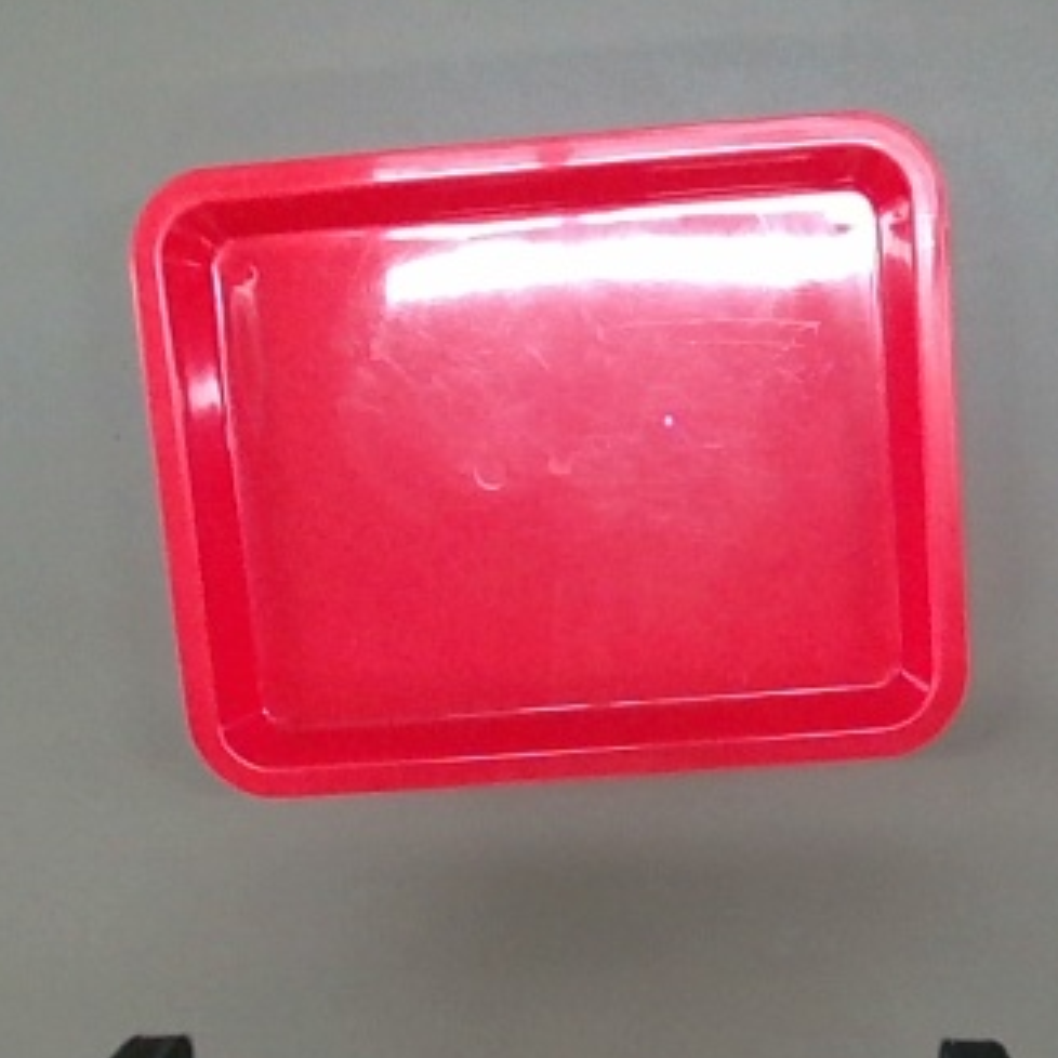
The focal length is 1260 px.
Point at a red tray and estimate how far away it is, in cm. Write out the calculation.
Position in the image: (556, 439)
Edges: (159, 484), (952, 428)
Apparent size = √((952 - 159)² + (484 - 428)²) = 795 px
True size ≈ 32.9 cm
Distance = focal length × true size / apparent size = 1260 × 32.9 / 795 = 52.1 cm
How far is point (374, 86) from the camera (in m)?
0.528
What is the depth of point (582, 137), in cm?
50.3
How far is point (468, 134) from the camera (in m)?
0.529
